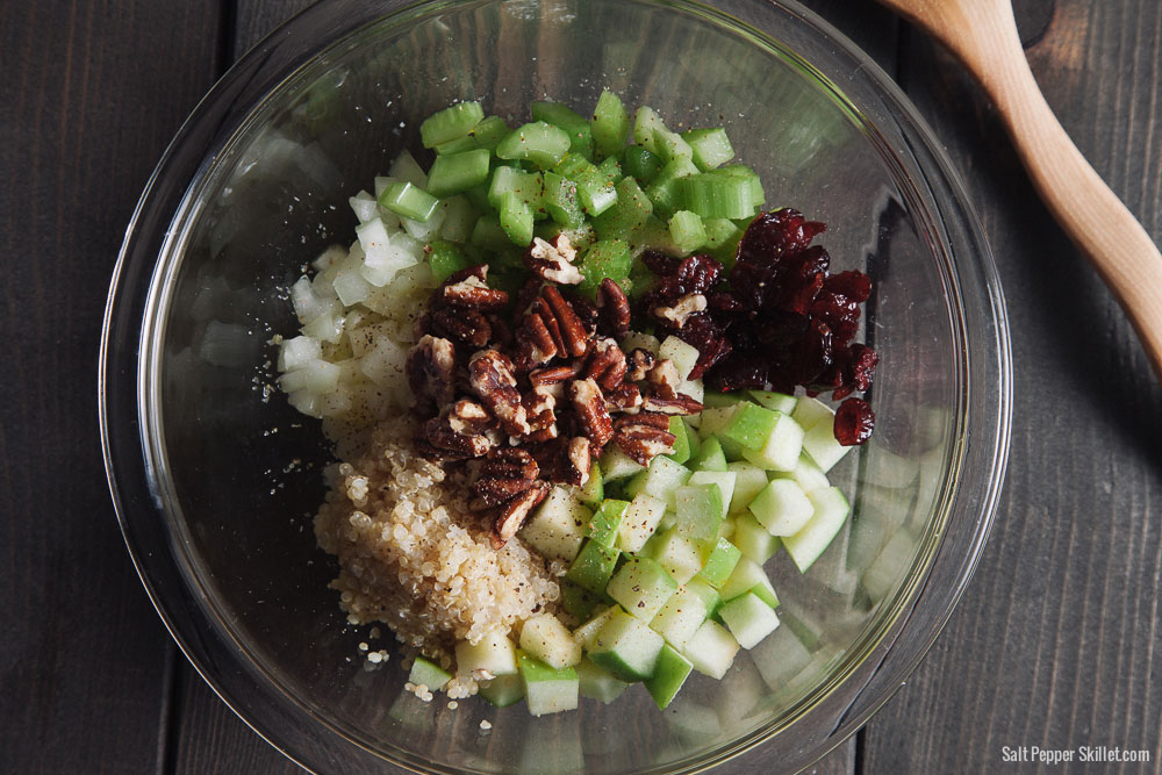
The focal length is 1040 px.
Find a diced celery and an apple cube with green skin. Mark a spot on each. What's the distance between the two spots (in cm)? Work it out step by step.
Diced celery: pixel (536, 144), depth ≈ 25.0 cm
Apple cube with green skin: pixel (818, 526), depth ≈ 26.0 cm
Difference across the image ≈ 11.6 cm
Depth difference = 26.0 − 25.0 = 1.0 cm
Total distance = √(difference across the image² + depth difference²) = √(11.6² + 1.0²) = 11.6 cm
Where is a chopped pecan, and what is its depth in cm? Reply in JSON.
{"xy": [499, 389], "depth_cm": 24.0}
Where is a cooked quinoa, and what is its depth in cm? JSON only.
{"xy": [424, 553], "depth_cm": 23.4}
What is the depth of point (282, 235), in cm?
26.2
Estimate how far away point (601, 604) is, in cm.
25.6
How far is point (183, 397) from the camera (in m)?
0.256
